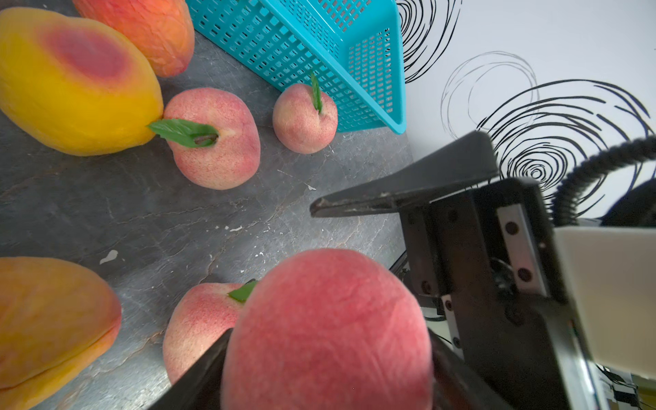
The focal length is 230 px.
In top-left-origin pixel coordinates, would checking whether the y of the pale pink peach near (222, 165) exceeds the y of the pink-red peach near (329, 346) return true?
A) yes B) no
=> B
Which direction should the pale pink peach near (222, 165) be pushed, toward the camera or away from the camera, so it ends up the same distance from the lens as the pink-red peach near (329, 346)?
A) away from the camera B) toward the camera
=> B
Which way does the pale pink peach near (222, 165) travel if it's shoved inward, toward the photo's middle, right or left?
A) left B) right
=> B
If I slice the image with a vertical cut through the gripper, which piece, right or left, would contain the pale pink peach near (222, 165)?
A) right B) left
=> B
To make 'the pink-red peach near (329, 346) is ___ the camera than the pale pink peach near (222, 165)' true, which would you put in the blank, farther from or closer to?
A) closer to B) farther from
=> A
